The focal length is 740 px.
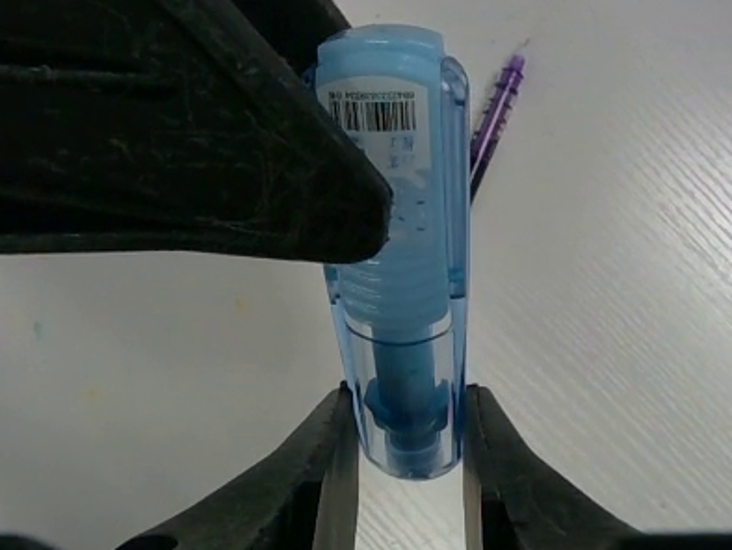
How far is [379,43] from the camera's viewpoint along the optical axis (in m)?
0.12

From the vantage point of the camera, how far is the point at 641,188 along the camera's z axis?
0.26 meters

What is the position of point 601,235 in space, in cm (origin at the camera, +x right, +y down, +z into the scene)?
(8.5, -1.4, 26.1)

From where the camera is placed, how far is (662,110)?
257 millimetres

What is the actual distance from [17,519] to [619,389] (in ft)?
0.81

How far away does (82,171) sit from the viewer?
0.10 meters

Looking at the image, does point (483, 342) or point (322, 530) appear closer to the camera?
point (322, 530)

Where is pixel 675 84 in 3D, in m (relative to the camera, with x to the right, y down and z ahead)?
(0.111, -0.068, 0.256)

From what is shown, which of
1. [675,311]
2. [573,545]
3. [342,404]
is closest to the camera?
[573,545]

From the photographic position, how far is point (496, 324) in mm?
268

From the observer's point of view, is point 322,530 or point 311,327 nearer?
point 322,530

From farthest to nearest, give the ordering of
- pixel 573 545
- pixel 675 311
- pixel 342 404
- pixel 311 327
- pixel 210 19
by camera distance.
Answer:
pixel 311 327 > pixel 675 311 > pixel 342 404 > pixel 210 19 > pixel 573 545

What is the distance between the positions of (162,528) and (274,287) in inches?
8.15

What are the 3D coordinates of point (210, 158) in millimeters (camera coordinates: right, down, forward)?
(-20, -15, 99)

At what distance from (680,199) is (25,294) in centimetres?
25.9

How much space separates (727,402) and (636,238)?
67mm

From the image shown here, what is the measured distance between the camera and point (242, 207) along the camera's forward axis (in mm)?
103

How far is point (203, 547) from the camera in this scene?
7.2 cm

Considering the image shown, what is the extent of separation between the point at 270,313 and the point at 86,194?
187 millimetres

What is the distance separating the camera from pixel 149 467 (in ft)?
0.97

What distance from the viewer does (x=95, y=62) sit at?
0.305 ft

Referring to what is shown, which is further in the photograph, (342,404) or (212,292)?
(212,292)
